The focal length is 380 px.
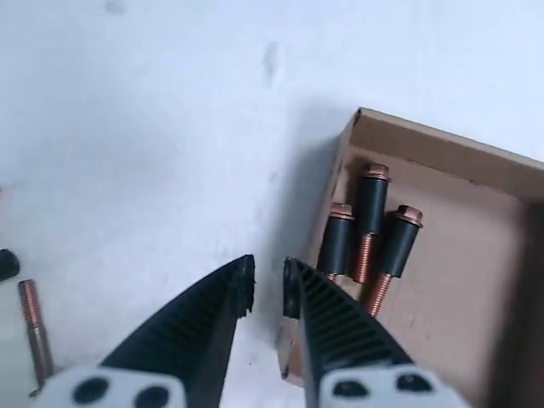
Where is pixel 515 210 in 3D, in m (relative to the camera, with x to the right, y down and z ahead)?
(0.150, 0.007, 0.234)

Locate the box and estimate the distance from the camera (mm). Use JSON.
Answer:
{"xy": [442, 161], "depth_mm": 222}

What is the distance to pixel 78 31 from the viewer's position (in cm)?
23.0

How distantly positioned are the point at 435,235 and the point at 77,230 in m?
0.213

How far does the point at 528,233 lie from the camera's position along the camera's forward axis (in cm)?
23.3

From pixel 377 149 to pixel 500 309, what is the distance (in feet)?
0.391

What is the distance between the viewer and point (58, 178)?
229mm

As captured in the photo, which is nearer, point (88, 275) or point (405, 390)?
point (405, 390)

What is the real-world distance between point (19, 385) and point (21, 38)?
206 mm

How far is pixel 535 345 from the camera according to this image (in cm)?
21.7

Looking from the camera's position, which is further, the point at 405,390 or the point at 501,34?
the point at 501,34

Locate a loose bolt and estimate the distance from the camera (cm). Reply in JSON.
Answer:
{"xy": [31, 327], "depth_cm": 22.4}

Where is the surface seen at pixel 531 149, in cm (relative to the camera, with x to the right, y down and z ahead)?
(16.2, -3.0, 23.7)

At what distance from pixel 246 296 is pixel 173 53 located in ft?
0.547

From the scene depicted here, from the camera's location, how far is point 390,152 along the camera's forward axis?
232 mm

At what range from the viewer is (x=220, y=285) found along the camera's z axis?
114 millimetres

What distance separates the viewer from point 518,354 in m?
0.226

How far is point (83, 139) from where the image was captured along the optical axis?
0.751 feet
